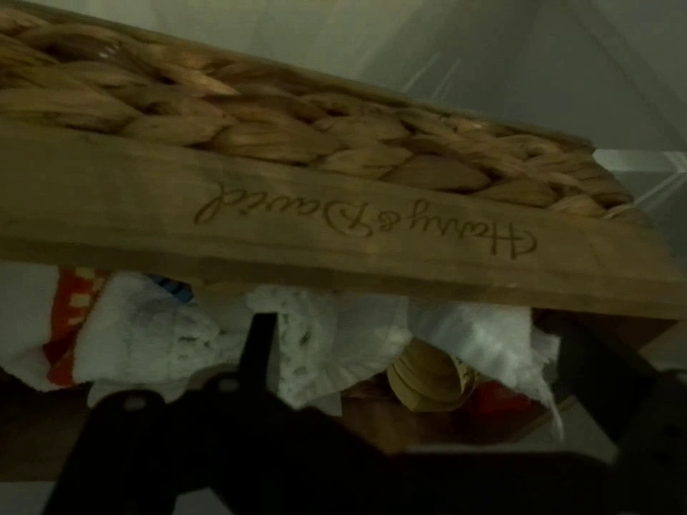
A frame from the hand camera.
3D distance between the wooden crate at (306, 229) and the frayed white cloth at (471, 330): 2.8 inches
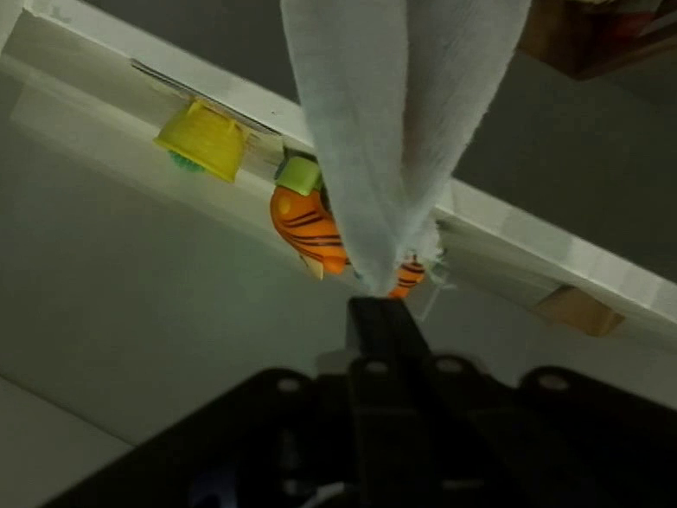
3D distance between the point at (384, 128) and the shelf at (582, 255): 9.7 inches
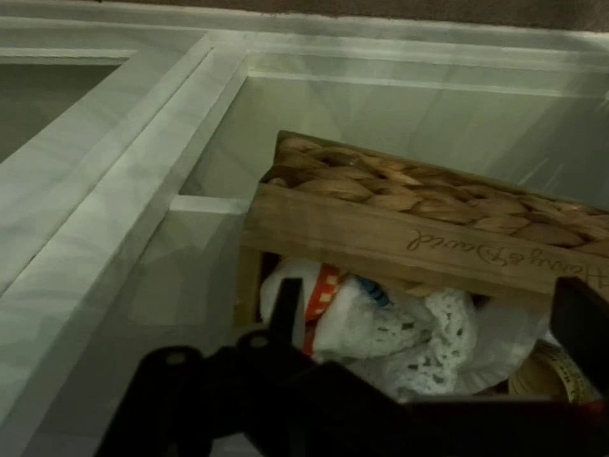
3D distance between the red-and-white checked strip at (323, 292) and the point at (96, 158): 8.5 inches
